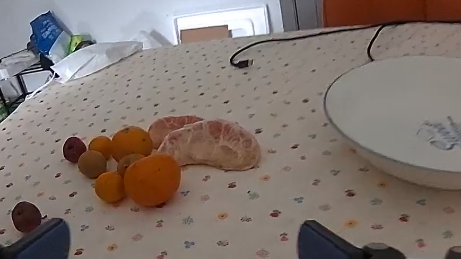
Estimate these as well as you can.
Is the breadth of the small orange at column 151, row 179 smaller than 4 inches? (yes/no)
Yes

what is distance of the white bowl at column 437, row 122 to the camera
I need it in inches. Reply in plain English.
Looks like 11.9 inches.

